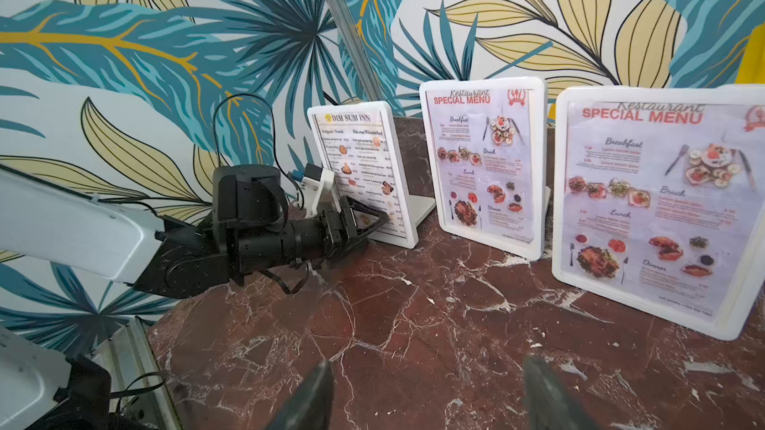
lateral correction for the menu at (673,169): Right
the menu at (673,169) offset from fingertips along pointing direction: 17.6 centimetres
